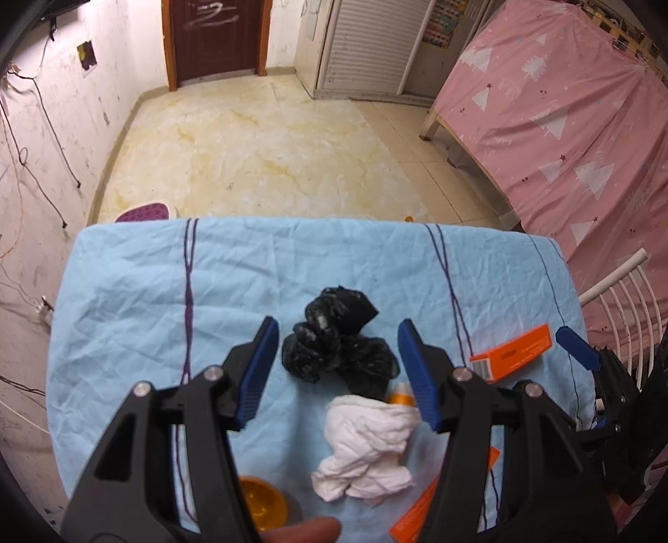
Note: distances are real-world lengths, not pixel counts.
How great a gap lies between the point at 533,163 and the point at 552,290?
1210 mm

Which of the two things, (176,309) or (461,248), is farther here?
(461,248)

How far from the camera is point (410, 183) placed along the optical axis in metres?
1.403

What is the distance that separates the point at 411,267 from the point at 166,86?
2.551 metres

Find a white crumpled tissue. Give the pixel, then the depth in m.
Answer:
(368, 451), 0.105 m

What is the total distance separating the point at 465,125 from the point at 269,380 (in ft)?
5.542

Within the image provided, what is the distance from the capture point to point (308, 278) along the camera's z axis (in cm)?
17.8

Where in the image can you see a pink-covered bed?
[564,125]

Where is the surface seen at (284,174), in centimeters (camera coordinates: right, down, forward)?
(-27.1, -45.9, 124.7)

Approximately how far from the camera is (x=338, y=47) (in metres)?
1.328

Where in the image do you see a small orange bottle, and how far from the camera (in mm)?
(402,395), 139 mm

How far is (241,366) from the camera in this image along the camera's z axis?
8.1cm

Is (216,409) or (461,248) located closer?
(216,409)

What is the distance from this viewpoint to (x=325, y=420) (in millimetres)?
136

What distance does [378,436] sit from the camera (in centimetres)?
10.8

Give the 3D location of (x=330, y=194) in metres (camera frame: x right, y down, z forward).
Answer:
(-0.035, -0.345, 1.239)

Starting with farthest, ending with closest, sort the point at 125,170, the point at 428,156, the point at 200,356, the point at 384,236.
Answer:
the point at 428,156, the point at 125,170, the point at 384,236, the point at 200,356

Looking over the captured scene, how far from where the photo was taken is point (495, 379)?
5.68 inches

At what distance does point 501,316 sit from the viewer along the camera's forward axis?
19.8cm

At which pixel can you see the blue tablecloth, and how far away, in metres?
(125, 293), 0.139 metres

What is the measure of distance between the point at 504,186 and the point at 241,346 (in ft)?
4.985

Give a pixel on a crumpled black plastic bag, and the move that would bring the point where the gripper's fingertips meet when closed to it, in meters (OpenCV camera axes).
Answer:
[336, 341], offset (0.000, 0.004, -0.003)
